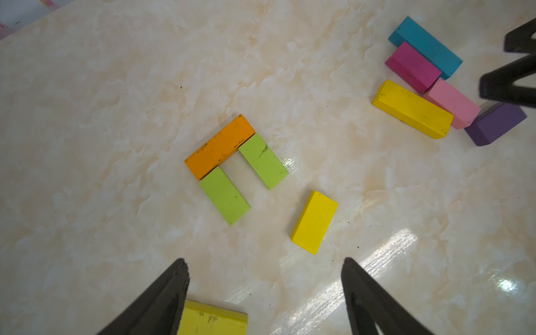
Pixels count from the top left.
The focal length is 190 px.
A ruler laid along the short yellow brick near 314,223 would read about 0.06 meters.
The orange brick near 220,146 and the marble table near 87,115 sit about 0.18 meters from each other.
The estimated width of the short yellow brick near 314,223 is 0.03 meters.
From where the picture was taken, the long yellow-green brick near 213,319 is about 0.20 meters away.
